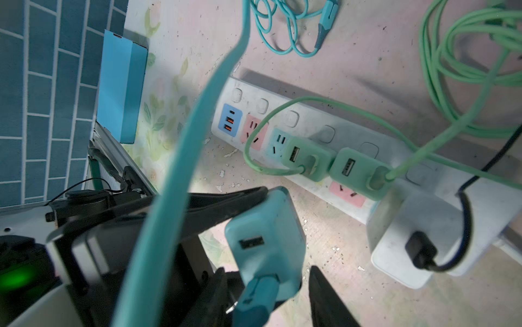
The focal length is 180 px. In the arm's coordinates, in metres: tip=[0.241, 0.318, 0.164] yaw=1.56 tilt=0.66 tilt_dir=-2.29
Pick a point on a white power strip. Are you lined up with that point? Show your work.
White power strip: at (388, 148)
Going straight down, the gripper lands at: (263, 276)
Offset right in the picture ~ 0.058 m
Offset up in the picture ~ 0.066 m
Picture right, in the arm's axes = (cos(yaw), sin(yaw)) = (cos(1.56), sin(1.56)) = (0.011, 1.000)
Picture up, in the arm's axes = (-sin(yaw), cos(yaw)) = (-1.000, 0.011)
Move = offset right * picture right + offset up * picture up = 0.058 * (0.011, 1.000) + 0.066 * (-1.000, 0.011) = (-0.065, 0.059) m
New position = tip + move = (0.241, 0.318) + (-0.065, 0.059) = (0.176, 0.377) m
Distance to move = sqrt((-0.065)**2 + 0.059**2) = 0.088 m
Lined up (within 0.02 m)? 0.088 >= 0.02, so no
